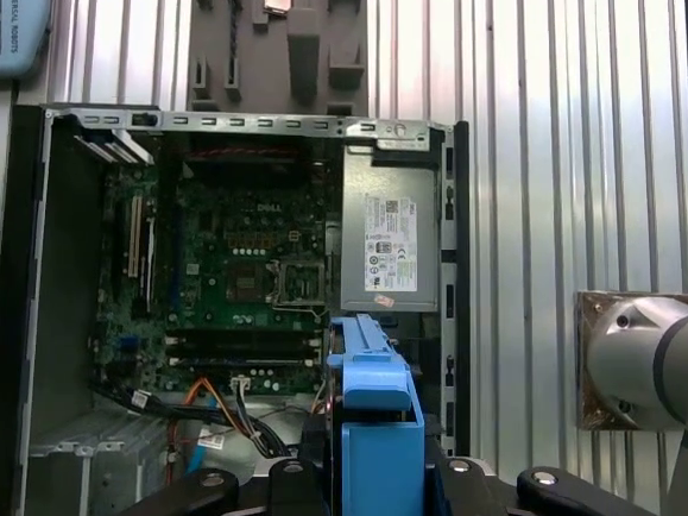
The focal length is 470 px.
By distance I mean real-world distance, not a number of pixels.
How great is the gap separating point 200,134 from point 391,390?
30.8 cm

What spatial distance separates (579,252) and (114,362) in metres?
0.54

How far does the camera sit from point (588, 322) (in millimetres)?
548

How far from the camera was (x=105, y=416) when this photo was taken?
45.8 centimetres

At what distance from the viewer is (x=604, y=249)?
1.865ft

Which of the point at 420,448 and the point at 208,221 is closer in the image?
the point at 420,448

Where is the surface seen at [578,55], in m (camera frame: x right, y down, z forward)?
(0.293, -0.254, 0.588)

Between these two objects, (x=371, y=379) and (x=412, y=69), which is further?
(x=412, y=69)

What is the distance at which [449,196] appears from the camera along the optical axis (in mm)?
382

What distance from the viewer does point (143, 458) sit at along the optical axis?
0.38 m

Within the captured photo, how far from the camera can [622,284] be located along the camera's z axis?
56.6 cm

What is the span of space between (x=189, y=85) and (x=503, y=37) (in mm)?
386

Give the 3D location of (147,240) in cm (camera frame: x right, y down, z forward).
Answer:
(-18.4, -1.6, 43.9)

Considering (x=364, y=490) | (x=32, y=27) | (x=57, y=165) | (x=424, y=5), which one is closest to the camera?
(x=364, y=490)

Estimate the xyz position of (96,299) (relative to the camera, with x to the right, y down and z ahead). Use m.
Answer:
(-0.262, 0.043, 0.494)

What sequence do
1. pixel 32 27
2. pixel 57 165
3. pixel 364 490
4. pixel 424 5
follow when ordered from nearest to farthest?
1. pixel 364 490
2. pixel 57 165
3. pixel 32 27
4. pixel 424 5

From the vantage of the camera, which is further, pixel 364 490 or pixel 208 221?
pixel 208 221

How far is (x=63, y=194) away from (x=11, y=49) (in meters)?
0.23

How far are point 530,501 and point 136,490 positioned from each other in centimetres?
35.0

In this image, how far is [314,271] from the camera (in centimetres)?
51.1

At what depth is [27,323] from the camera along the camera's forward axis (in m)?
0.35

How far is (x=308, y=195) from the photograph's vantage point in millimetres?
520

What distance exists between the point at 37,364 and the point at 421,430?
0.34 metres
